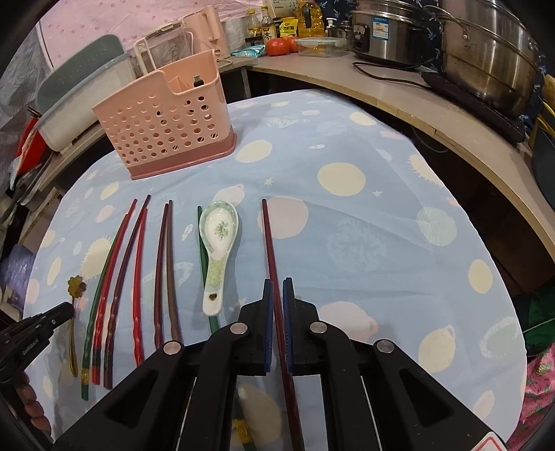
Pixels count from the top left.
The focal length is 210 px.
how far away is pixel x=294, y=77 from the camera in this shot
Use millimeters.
roughly 426 millimetres
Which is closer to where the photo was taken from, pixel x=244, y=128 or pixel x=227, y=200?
pixel x=227, y=200
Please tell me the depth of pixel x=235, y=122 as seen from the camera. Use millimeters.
roughly 337 millimetres
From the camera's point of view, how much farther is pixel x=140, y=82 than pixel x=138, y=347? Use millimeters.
roughly 30 millimetres
